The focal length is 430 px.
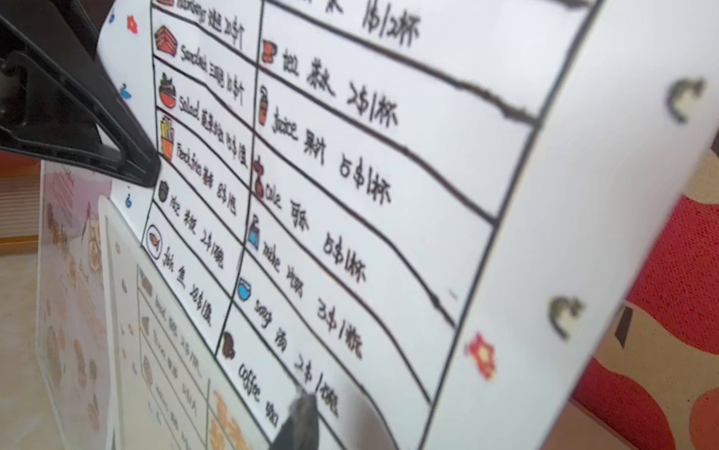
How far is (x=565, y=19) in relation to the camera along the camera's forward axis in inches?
2.13

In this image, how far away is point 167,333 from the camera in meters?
0.20

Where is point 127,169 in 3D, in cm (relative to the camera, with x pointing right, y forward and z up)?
(-9.6, 18.2, 2.3)

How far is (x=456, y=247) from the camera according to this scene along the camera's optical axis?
0.08m

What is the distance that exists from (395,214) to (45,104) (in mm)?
167

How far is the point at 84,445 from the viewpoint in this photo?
1.287 feet

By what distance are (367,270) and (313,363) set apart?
0.124 feet

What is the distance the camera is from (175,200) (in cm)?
17.2

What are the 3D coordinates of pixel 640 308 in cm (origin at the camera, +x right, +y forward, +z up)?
(27.8, 41.1, -7.5)

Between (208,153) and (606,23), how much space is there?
12.9 centimetres

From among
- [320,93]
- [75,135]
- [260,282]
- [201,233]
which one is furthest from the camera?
[75,135]

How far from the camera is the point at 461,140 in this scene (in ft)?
0.23

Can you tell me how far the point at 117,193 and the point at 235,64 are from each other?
4.70 inches

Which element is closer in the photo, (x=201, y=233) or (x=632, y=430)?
(x=201, y=233)

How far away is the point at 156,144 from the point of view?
171 millimetres

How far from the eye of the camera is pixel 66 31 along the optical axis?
0.16 meters

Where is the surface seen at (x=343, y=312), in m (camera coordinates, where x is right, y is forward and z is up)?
(-0.004, 0.109, -0.020)

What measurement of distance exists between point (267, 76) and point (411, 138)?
0.06m

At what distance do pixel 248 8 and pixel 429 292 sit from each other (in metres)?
0.09

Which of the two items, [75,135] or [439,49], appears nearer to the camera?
[439,49]

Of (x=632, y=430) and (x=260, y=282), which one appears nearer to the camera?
(x=260, y=282)

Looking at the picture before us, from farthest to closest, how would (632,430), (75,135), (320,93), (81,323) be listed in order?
(632,430) > (81,323) > (75,135) > (320,93)

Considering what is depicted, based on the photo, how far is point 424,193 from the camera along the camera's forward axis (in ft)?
0.27
